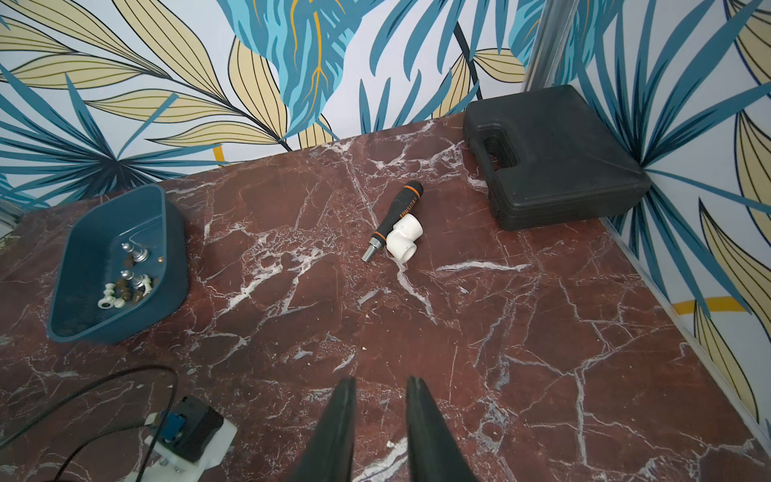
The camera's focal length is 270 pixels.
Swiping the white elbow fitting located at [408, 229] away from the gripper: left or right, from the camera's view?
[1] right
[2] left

[1] right

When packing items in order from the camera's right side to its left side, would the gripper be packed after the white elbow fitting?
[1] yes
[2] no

[1] yes

